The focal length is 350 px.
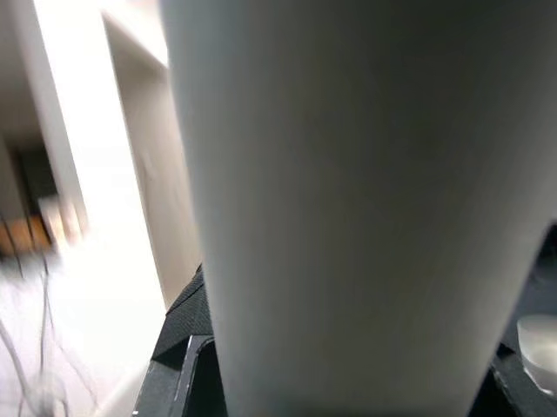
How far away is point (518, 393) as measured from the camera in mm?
62

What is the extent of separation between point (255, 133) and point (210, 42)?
0.013 m

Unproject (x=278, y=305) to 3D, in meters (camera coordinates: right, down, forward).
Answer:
(0.000, 0.016, 0.055)

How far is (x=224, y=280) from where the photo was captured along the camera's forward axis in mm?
61

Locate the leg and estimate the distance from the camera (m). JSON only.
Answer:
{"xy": [348, 191], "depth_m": 0.048}

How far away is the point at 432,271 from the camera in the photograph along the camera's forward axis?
50mm

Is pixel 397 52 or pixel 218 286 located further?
pixel 218 286

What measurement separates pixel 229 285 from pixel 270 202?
1.8 cm

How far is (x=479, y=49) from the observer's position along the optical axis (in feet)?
0.138

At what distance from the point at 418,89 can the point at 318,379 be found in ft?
0.158

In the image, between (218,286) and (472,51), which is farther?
(218,286)

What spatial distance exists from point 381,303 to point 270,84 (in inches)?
1.35

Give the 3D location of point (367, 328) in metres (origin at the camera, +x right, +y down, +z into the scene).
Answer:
(0.014, 0.019, 0.054)

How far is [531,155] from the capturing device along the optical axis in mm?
47

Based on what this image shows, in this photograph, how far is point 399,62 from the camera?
1.68 inches

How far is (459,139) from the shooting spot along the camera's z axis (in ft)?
0.148

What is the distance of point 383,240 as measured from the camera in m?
0.049
